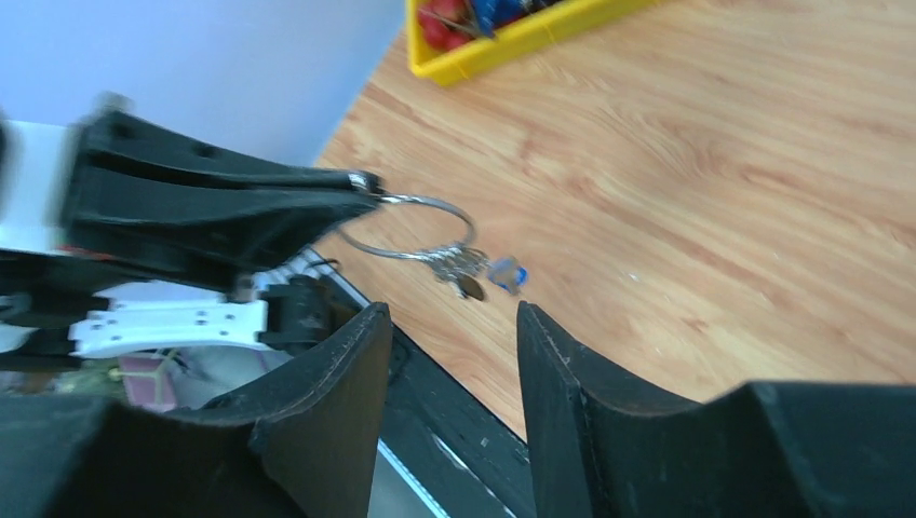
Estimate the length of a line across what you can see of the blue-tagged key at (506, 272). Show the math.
Actual span ≈ 4.7 cm
Endpoints: (491, 263), (524, 282)
Span in pixels = √((524 − 491)² + (282 − 263)²) = 38 px
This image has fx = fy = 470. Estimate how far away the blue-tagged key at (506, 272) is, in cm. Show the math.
Depth = focal length × actual span ÷ span in pixels = 470 × 4.7 ÷ 38 = 58.1 cm
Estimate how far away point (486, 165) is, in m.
0.606
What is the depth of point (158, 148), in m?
0.202
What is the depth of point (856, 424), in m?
0.032
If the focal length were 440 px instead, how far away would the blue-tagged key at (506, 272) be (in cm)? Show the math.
Depth = focal length × actual span ÷ span in pixels = 440 × 4.7 ÷ 38 = 54.4 cm
